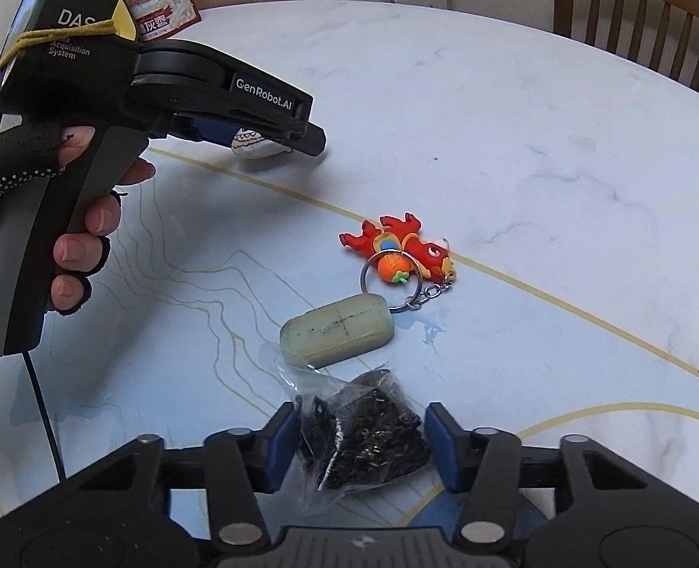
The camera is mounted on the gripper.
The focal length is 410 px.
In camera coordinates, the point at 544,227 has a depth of 20.5 cm.
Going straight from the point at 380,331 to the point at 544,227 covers 11.0 cm.
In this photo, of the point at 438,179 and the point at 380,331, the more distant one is the point at 438,179.
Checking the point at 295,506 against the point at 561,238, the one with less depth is the point at 295,506.
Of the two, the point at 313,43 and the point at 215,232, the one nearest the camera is the point at 215,232.
